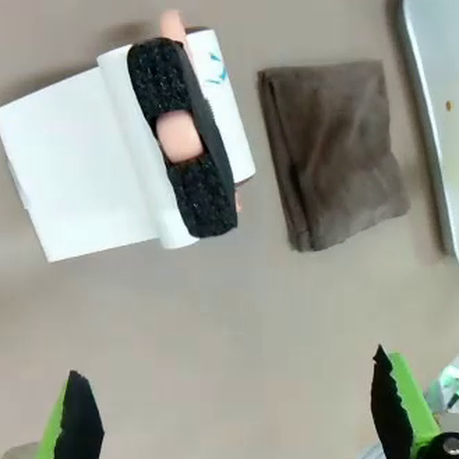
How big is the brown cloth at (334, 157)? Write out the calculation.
Actual size ~ 16.1 cm
Edges: (318, 67), (350, 237)
Size in pixels = sqrt((350 - 318)**2 + (237 - 67)**2) = 173 px
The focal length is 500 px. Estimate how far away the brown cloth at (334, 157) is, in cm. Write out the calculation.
Depth = focal length * actual size / size in pixels = 500 * 16.1 / 173 = 46.5 cm
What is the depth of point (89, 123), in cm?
26.6
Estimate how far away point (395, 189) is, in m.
0.50
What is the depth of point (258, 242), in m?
0.42
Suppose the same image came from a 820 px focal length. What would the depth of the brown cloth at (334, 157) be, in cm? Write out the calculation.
Depth = focal length * actual size / size in pixels = 820 * 16.1 / 173 = 76.3 cm
